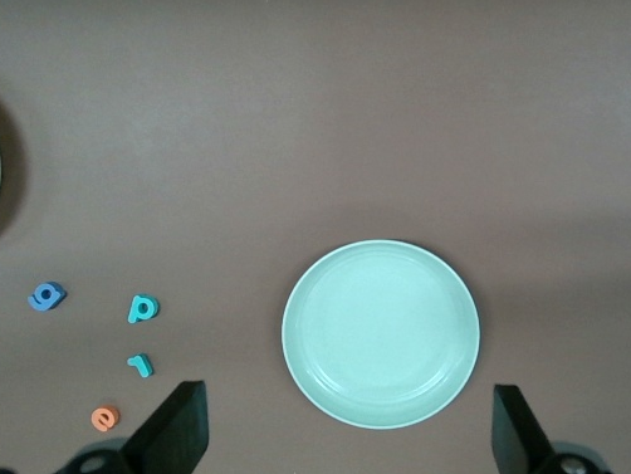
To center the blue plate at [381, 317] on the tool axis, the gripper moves 0.9 cm to the right and 8.3 cm down.
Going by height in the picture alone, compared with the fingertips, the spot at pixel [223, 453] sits lower.
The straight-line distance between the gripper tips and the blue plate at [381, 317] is 34.6 cm.
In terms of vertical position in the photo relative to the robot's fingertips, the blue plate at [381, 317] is further up.
